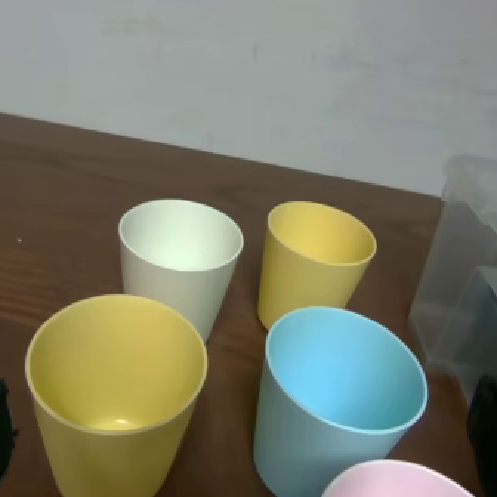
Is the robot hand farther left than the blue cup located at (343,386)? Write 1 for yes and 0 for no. 1
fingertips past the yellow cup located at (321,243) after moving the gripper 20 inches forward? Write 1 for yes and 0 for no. 1
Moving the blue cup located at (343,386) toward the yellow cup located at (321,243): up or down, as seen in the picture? Up.
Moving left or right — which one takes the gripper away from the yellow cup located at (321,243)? Left.
